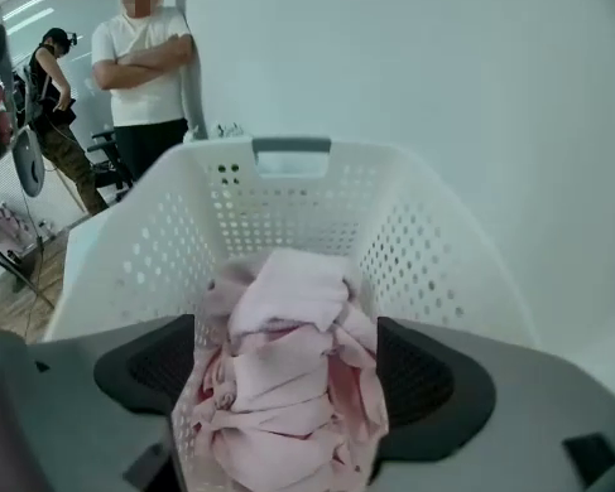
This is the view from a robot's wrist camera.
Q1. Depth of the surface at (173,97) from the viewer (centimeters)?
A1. Approximately 61.3 cm.

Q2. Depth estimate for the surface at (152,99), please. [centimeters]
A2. About 54.2 cm from the camera.

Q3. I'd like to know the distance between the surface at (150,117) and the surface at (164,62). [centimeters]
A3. It's about 27.5 cm.

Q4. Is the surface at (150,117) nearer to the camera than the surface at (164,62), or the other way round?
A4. Looks like the surface at (164,62).

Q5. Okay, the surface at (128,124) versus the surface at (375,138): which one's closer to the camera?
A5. The surface at (375,138) is closer to the camera.

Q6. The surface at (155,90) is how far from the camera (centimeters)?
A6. Around 52.5 cm.

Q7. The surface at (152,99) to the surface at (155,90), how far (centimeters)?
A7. My estimate is 4.6 cm.

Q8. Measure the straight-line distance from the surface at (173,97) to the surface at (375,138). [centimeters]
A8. About 98.2 cm.

